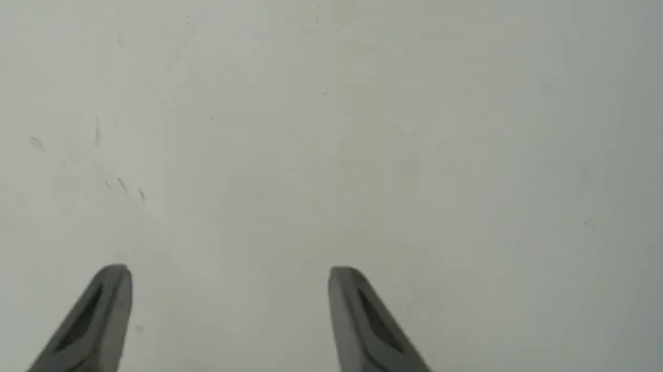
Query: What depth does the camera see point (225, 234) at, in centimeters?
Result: approx. 51.7 centimeters
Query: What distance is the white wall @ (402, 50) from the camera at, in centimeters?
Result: approx. 49.5 centimeters
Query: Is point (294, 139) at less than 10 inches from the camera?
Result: no
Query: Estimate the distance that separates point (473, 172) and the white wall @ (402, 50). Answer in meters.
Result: approx. 0.135 meters
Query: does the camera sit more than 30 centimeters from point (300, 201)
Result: yes
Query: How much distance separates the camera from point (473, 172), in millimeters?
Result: approx. 530 millimeters
